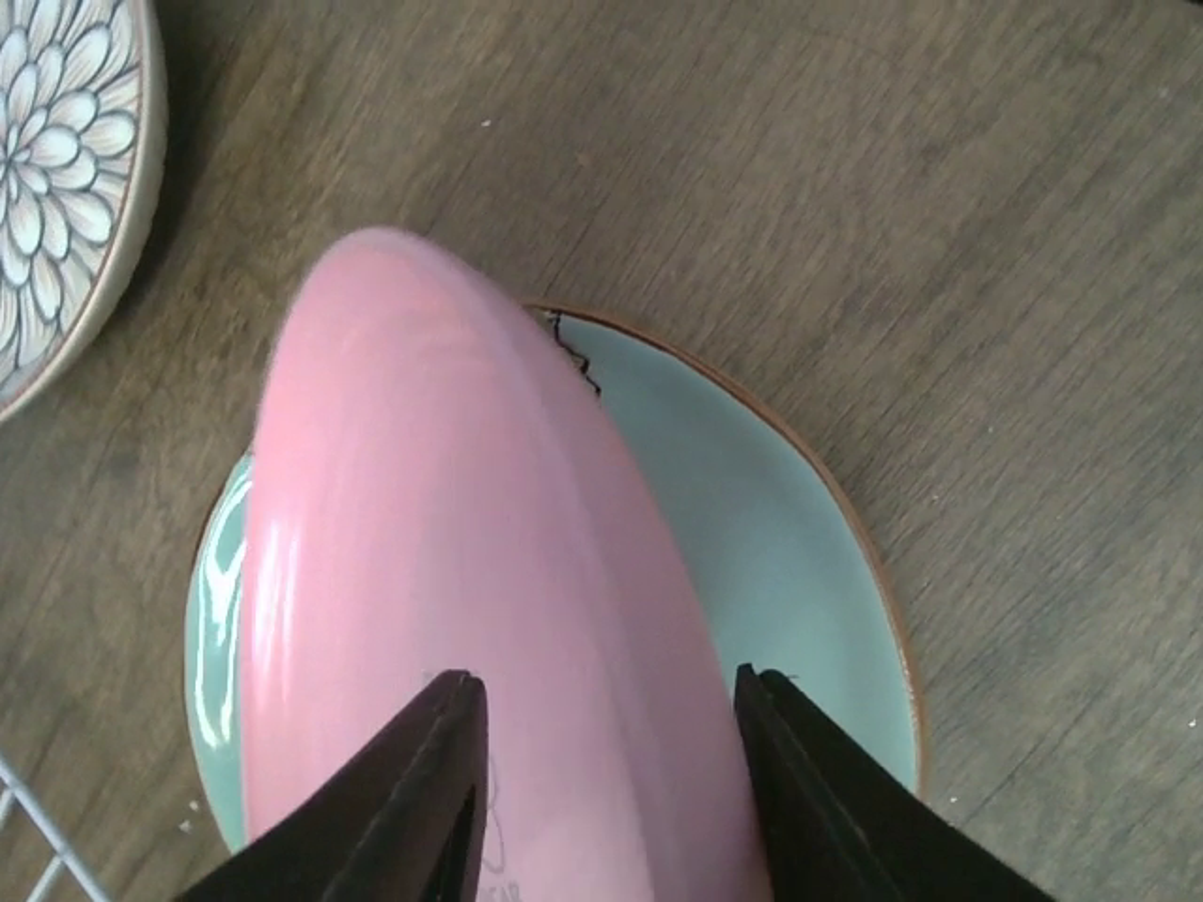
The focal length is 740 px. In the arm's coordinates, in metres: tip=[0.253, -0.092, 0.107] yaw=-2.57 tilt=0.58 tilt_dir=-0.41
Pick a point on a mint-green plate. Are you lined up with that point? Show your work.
Mint-green plate: pixel (782, 562)
Where the gripper would land: (729, 611)
Offset right in the picture ~ 0.013 m
Offset up in the picture ~ 0.012 m
Picture right, in the arm's axes = (cos(yaw), sin(yaw)) = (cos(-2.57), sin(-2.57)) = (-0.841, -0.541)
Picture up, in the arm's axes = (-sin(yaw), cos(yaw)) = (0.541, -0.841)
Move = offset right * picture right + offset up * picture up = 0.013 * (-0.841, -0.541) + 0.012 * (0.541, -0.841) = (-0.004, -0.017) m
New position = tip + move = (0.253, -0.092) + (-0.004, -0.017) = (0.249, -0.109) m
Distance to move = sqrt((-0.004)**2 + (-0.017)**2) = 0.017 m
Lined up (within 0.02 m)? 0.017 < 0.02, so yes
